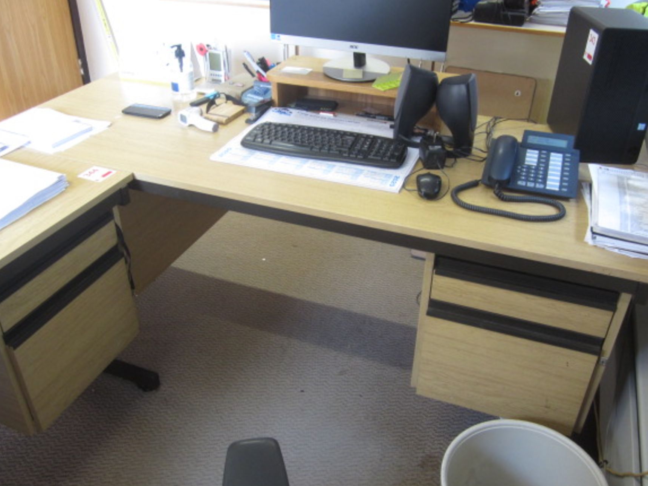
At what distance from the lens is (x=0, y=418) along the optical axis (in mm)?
1411

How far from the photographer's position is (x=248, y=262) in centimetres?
242

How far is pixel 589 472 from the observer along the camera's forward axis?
49.0 inches

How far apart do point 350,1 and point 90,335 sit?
3.93ft

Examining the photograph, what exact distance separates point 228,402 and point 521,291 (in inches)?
39.0

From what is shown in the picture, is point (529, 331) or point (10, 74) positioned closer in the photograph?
point (529, 331)

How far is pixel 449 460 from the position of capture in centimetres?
128

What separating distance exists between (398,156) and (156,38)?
2144 mm

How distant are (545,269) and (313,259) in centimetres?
139

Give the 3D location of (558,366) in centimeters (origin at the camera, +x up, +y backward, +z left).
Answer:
(-29, -130, -55)

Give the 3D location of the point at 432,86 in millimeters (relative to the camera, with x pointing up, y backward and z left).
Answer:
(420, -1488, -292)

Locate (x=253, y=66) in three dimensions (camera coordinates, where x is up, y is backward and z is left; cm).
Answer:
(67, -210, 27)

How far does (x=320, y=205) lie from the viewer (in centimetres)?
127

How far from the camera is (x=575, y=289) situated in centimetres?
120

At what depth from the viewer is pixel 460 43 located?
102 inches

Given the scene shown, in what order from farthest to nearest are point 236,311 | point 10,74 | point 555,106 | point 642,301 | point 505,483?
point 10,74 > point 236,311 > point 555,106 > point 505,483 > point 642,301

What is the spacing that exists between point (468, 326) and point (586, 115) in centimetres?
64

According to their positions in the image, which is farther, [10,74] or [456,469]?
[10,74]

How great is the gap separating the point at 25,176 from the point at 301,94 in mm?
920

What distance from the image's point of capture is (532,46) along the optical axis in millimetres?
2496

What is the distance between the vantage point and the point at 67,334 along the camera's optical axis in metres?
1.42

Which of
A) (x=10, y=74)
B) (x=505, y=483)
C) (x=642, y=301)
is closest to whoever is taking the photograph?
(x=642, y=301)
